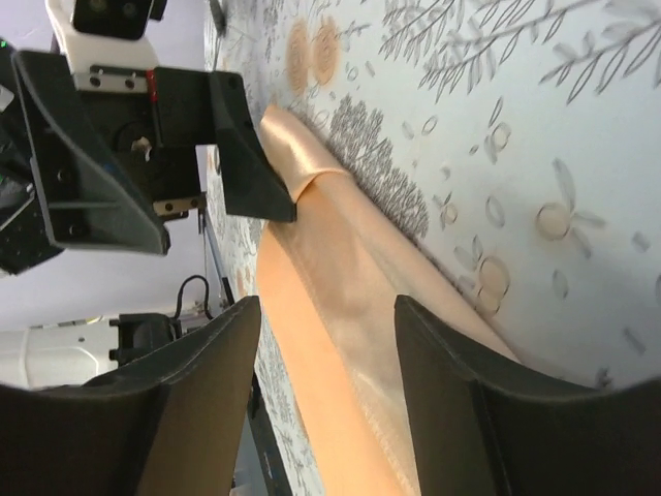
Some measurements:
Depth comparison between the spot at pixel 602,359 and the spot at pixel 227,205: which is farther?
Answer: The spot at pixel 227,205
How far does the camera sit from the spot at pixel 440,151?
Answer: About 12.7 cm
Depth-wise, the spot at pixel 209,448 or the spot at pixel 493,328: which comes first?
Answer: The spot at pixel 209,448
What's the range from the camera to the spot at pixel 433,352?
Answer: About 9.6 cm
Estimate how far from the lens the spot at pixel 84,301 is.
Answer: About 78.0 cm
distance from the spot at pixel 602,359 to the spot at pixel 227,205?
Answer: About 25.5 cm
